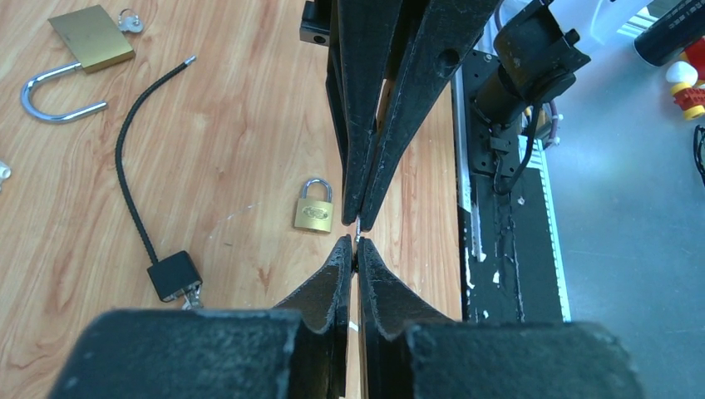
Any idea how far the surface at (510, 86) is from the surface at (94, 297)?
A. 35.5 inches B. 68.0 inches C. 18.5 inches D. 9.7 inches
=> C
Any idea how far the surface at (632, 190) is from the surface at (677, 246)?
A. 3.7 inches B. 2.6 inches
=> A
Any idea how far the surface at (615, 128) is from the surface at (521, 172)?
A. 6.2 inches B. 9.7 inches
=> B
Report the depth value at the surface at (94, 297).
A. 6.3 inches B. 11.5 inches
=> B
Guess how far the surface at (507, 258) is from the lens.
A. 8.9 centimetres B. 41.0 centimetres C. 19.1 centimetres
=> B
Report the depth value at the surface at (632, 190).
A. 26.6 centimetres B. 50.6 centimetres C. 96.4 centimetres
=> B
